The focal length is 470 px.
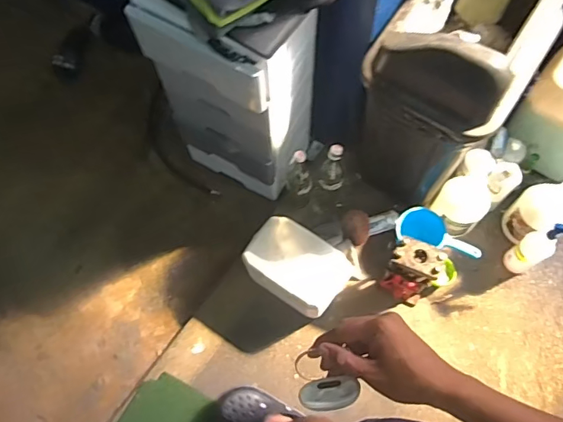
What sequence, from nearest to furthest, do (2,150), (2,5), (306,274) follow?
1. (306,274)
2. (2,150)
3. (2,5)

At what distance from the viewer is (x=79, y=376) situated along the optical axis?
143.8cm

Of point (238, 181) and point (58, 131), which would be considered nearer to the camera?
point (238, 181)

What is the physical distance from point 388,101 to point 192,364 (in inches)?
36.34

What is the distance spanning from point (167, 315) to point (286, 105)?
75.0cm

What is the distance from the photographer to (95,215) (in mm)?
1714

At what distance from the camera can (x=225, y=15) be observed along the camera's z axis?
0.999 metres

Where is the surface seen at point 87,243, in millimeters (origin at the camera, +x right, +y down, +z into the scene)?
(-672, 119, 1666)

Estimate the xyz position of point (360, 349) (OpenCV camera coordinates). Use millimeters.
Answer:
(80, 141, 465)

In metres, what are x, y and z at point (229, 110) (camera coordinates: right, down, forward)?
(-0.136, -0.261, 1.305)

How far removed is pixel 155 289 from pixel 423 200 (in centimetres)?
91.8

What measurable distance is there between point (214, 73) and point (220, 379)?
2.799 ft

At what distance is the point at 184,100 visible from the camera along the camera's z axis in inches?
54.20

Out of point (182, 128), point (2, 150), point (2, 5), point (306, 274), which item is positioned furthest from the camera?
point (2, 5)

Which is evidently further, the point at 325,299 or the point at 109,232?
the point at 109,232

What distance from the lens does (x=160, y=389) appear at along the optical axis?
133.8 cm

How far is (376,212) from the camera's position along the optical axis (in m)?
1.619

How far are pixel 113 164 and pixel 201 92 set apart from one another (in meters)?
0.654

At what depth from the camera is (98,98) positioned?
1920 millimetres

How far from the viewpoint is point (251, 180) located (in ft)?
5.318

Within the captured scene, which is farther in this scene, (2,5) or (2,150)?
(2,5)

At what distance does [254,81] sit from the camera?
3.562 ft

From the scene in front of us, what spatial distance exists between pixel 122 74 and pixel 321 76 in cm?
85.8
